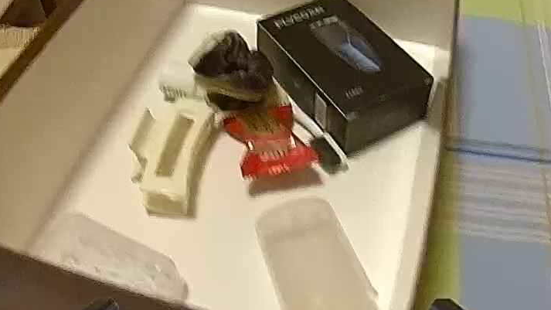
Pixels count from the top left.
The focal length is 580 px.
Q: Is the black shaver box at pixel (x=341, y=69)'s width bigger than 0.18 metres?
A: no
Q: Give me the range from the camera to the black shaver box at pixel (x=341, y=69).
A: 386 millimetres
